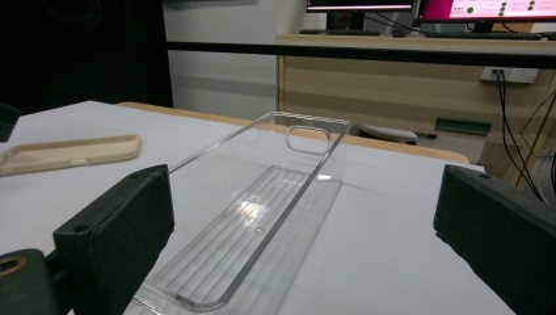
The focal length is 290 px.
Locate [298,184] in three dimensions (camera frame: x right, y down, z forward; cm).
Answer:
(2.4, 3.1, 32.8)

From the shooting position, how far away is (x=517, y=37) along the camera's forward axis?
118.2 centimetres

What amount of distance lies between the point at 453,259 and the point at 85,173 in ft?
1.32

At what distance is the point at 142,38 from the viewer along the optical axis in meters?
1.47

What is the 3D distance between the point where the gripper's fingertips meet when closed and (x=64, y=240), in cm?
7.7

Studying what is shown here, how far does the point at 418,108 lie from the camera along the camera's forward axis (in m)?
1.34

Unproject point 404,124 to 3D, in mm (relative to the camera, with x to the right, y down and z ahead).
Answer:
(627, -163, 1400)

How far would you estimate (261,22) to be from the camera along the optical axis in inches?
57.49

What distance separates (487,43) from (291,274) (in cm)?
137.4

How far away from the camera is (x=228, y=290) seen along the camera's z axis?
0.369 ft

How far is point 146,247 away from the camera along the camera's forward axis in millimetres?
77

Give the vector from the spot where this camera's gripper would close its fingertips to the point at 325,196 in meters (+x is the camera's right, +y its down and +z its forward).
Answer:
(0.035, 0.028, 0.142)

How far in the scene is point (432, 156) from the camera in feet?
1.48

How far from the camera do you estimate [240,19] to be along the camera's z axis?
4.908ft

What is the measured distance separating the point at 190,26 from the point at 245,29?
0.36 metres

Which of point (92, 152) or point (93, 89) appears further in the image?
point (93, 89)

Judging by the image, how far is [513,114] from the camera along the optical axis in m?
1.19

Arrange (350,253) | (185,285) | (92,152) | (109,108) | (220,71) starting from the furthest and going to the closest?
(220,71) > (109,108) > (92,152) > (350,253) > (185,285)

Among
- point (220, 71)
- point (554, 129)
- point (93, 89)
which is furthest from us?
point (220, 71)

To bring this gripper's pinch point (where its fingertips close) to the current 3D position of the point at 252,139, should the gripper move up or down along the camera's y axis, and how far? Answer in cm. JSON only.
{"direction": "up", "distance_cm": 2.5}

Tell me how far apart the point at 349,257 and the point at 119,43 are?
5.337 ft

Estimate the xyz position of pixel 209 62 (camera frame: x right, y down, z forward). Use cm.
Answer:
(-41.0, -57.0, 171.2)

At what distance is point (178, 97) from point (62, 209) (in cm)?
174.6

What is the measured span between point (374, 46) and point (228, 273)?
134.2cm

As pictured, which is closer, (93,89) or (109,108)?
(109,108)

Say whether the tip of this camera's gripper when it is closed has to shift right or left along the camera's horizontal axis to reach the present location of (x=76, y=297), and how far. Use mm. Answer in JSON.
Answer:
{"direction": "left", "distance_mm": 51}

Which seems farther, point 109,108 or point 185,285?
point 109,108
